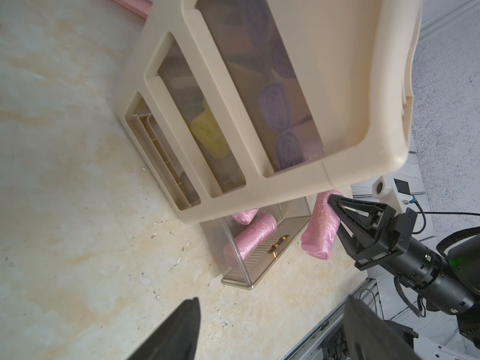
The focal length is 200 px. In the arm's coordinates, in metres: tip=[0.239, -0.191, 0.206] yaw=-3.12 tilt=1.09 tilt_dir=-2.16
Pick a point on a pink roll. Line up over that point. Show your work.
Pink roll: pixel (318, 235)
Where the gripper would land: (135, 284)
Offset right in the image ≈ 0.173 m
Offset up in the image ≈ 0.053 m
Image right, in the arm's axes = (cos(yaw), sin(yaw)) = (cos(-3.12), sin(-3.12)) = (-1.000, -0.022)
Image up, in the arm's axes = (-sin(yaw), cos(yaw)) = (0.022, -1.000)
Move = offset right * image right + offset up * image up = 0.173 * (-1.000, -0.022) + 0.053 * (0.022, -1.000) = (-0.172, -0.057) m
New position = tip + move = (0.239, -0.191) + (-0.172, -0.057) = (0.067, -0.248) m
Length of the move = sqrt((-0.172)^2 + (-0.057)^2) = 0.181 m
Lined up to begin with (within 0.02 m)? 0.181 >= 0.02, so no
